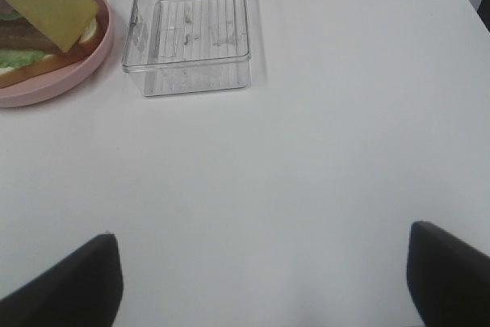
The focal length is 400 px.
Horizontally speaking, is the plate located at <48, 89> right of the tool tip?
Nope.
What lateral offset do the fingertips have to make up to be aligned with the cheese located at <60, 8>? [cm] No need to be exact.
Measured left/right from the fingertips, the cheese located at <60, 8> sits 21 centimetres left.
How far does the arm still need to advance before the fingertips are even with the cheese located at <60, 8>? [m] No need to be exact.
Looking down the gripper's axis, the fingertips are behind the cheese located at <60, 8> by 0.39 metres.
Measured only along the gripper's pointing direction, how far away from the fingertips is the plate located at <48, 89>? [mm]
The forward distance from the fingertips along the tool axis to the plate located at <48, 89> is 333 millimetres.
